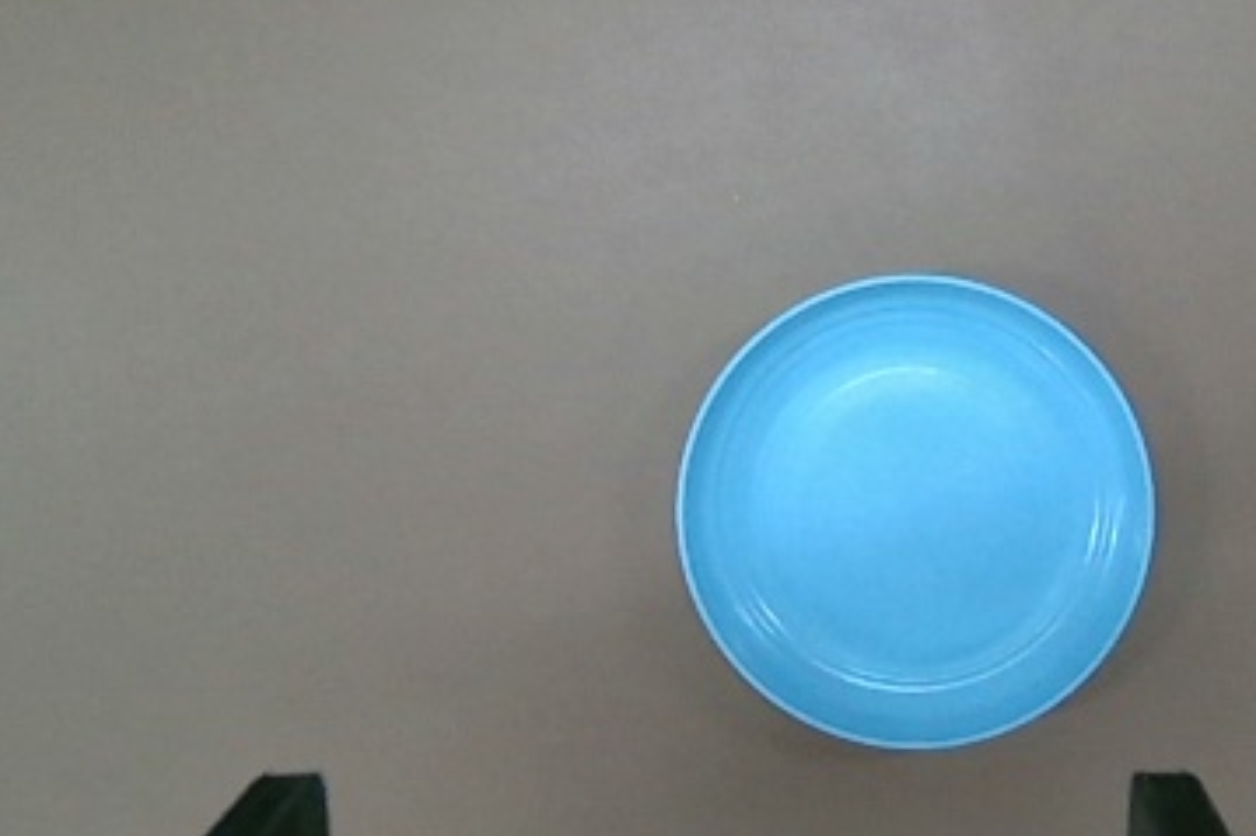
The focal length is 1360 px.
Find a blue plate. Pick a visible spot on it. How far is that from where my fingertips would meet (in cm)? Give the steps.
Where the fingertips would meet: pixel (734, 804), depth ~ 16.4 cm
Blue plate: pixel (914, 494), depth ~ 57.6 cm
Forward = object depth - fingertip depth = 57.6 - 16.4 = 41.2 cm
Right of the fingertips ~ 5.1 cm
Down from the fingertips ~ 2.4 cm
Distance = sqrt(forward**2 + right**2 + down**2) = sqrt(41.2**2 + 5.1**2 + 2.4**2) = 41.6 cm
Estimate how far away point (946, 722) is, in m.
0.562
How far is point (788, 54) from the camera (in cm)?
58.1
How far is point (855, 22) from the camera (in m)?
0.580
